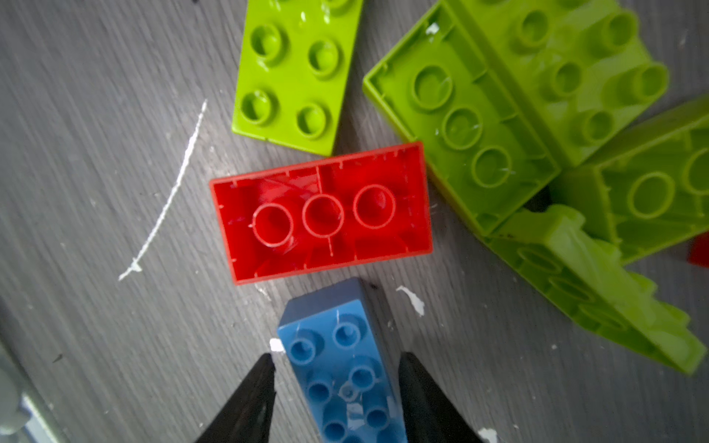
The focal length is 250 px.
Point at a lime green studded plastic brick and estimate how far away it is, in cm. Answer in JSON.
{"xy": [299, 34], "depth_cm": 7.0}
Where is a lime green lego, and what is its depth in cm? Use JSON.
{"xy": [447, 102], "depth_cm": 8.2}
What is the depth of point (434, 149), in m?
0.085
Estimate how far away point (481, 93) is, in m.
0.083
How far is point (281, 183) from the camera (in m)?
0.091
